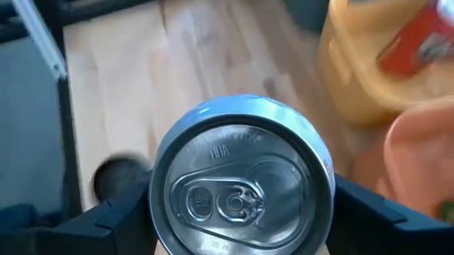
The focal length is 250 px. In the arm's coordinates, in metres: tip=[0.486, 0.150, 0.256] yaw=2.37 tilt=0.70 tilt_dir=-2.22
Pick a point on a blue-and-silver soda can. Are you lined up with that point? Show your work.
Blue-and-silver soda can: pixel (241, 198)
Where the gripper would land if lowered straight down: (238, 178)
Gap right in the picture ≈ 0.001 m
Gap up in the picture ≈ -0.011 m
Picture right, in the arm's axes = (cos(yaw), sin(yaw)) = (cos(2.37), sin(2.37)) = (-0.717, 0.697)
Picture up, in the arm's axes = (-sin(yaw), cos(yaw)) = (-0.697, -0.717)
Move = gap right · picture right + gap up · picture up = 0.001 · (-0.717, 0.697) + (-0.011) · (-0.697, -0.717) = (0.007, 0.009) m
New position = tip + move = (0.486, 0.150) + (0.007, 0.009) = (0.493, 0.159) m
Length of the move = √(0.007² + 0.009²) = 0.011 m
Lined up (within 0.02 m)? 0.011 < 0.02, so yes
